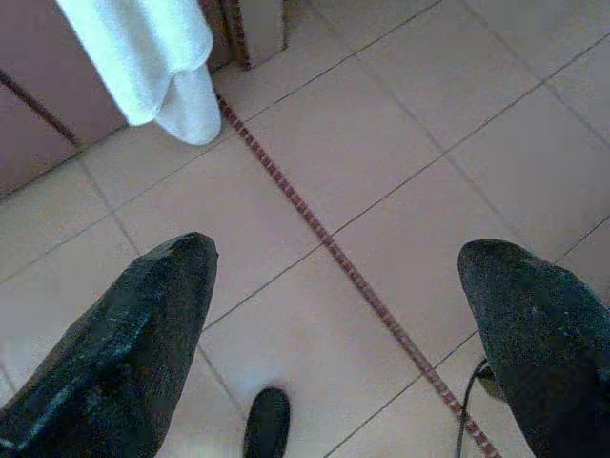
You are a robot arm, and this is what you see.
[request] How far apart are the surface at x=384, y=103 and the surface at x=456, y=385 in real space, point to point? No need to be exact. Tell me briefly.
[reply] I get 0.58 metres.
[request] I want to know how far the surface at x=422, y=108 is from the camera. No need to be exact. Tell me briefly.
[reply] It's roughly 0.84 metres from the lens.
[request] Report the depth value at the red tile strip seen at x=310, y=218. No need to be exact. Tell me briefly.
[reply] I'd estimate 0.76 metres.
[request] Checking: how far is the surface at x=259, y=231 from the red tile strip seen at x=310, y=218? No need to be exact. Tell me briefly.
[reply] About 0.10 metres, straight-line.
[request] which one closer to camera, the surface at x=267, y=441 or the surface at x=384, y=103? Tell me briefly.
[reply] The surface at x=267, y=441, it seems.
